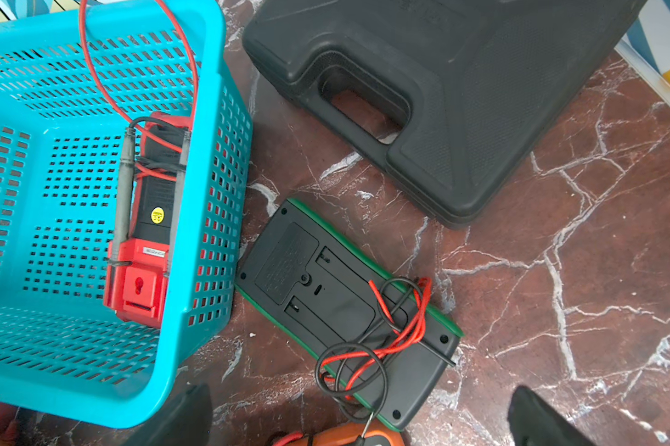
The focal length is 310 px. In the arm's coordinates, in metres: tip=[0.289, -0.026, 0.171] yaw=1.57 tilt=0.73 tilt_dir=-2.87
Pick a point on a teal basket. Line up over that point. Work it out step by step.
Teal basket: at (23, 340)
Where the gripper would land: (395, 349)
Error right in the picture ≈ -0.301 m
Error up in the picture ≈ -0.003 m
Picture right, in the arm's axes = (cos(yaw), sin(yaw)) = (cos(1.57), sin(1.57)) = (0.001, 1.000)
Picture up, in the arm's axes = (-sin(yaw), cos(yaw)) = (-1.000, 0.001)
Move = error right · picture right + error up · picture up = -0.301 · (0.001, 1.000) + (-0.003) · (-1.000, 0.001) = (0.003, -0.301) m
New position = tip + move = (0.289, -0.026) + (0.003, -0.301) = (0.292, -0.327) m
Distance to move = √(0.003² + (-0.301)²) = 0.301 m
Lined up before moving (within 0.02 m)? 0.301 ≥ 0.02, so no
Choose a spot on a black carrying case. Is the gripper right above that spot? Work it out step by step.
Black carrying case: at (467, 40)
Where the gripper would land: (395, 349)
Error right in the picture ≈ 0.055 m
Error up in the picture ≈ 0.188 m
Picture right, in the arm's axes = (cos(yaw), sin(yaw)) = (cos(1.57), sin(1.57)) = (0.001, 1.000)
Picture up, in the arm's axes = (-sin(yaw), cos(yaw)) = (-1.000, 0.001)
Move = error right · picture right + error up · picture up = 0.055 · (0.001, 1.000) + 0.188 · (-1.000, 0.001) = (-0.188, 0.055) m
New position = tip + move = (0.289, -0.026) + (-0.188, 0.055) = (0.101, 0.029) m
Distance to move = √((-0.188)² + 0.055²) = 0.196 m
Lined up (within 0.02 m)? 0.196 ≥ 0.02, so no
